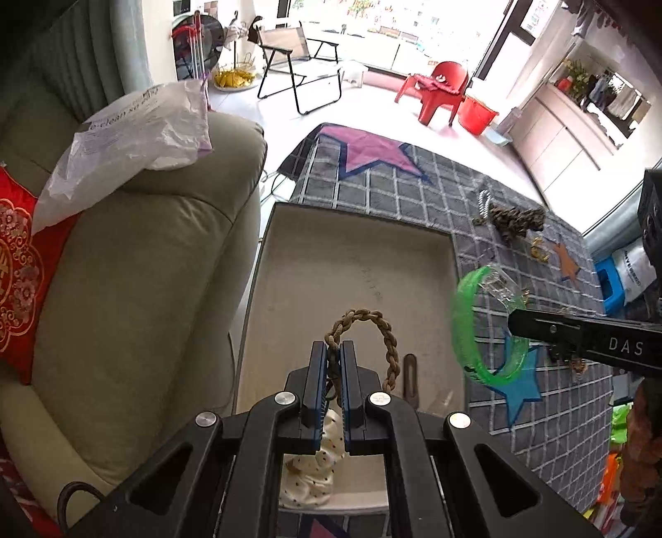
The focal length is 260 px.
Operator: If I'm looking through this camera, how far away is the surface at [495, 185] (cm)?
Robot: 42.6 centimeters
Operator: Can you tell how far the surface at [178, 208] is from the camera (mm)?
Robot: 365 millimeters
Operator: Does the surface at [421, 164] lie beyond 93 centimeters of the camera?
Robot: No
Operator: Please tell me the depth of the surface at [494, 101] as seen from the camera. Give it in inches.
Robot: 59.5 inches
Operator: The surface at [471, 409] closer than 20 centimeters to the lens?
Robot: No
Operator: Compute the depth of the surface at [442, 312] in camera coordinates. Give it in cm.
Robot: 27.5 centimeters
